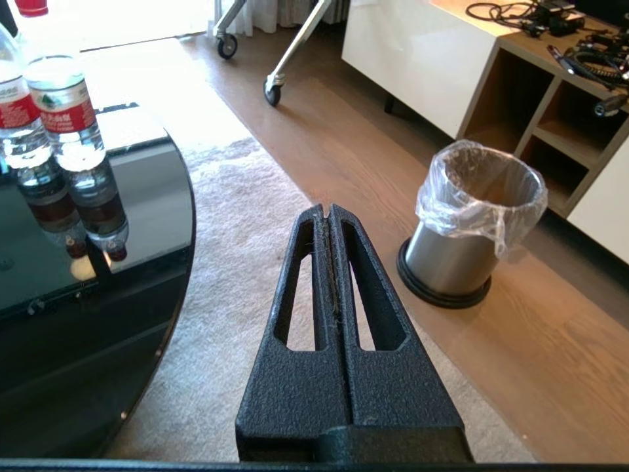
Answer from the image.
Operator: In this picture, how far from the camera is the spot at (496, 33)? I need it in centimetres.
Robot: 110.7 centimetres
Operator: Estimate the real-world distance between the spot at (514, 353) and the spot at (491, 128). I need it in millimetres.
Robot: 688 millimetres
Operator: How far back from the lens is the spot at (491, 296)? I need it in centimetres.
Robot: 104.8 centimetres
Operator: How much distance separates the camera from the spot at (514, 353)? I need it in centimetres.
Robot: 94.6 centimetres
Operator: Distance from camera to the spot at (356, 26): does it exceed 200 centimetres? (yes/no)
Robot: no
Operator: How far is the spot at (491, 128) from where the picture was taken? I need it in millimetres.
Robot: 1316 millimetres
